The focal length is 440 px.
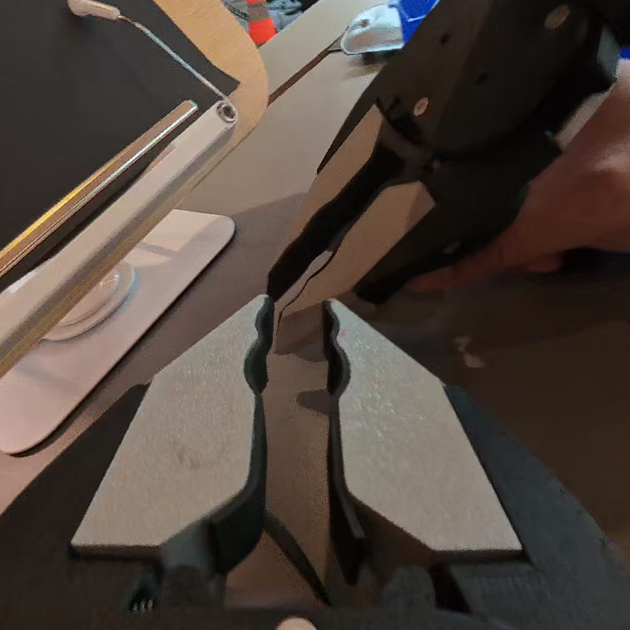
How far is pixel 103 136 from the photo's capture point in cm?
22.9

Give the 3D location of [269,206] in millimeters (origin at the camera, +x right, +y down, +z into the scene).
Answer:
(-38, -85, 355)

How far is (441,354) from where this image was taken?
20.8cm

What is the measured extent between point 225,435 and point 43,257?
169 mm

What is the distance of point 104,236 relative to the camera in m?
0.20

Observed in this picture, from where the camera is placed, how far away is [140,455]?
0.249 ft

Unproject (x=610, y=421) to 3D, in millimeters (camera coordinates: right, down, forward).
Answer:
(109, 40, 164)

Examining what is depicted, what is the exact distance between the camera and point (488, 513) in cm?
6.8

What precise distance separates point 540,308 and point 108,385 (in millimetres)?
250

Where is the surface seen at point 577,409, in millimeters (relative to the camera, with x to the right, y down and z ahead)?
(101, 37, 171)

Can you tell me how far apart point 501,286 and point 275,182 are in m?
0.22

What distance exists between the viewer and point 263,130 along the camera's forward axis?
459mm

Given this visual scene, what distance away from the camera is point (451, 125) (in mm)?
139

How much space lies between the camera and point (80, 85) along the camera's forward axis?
0.23 meters

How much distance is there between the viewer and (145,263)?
0.35 m
